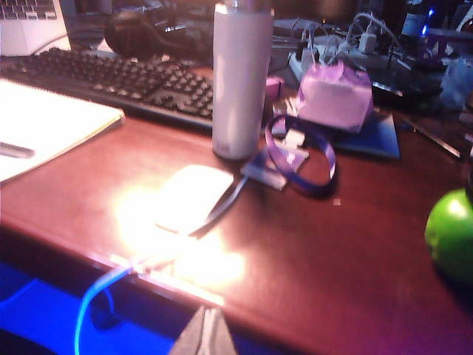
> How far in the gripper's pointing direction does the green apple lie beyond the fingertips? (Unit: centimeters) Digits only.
15.6
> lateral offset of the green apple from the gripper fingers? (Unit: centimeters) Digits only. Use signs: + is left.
-17.5
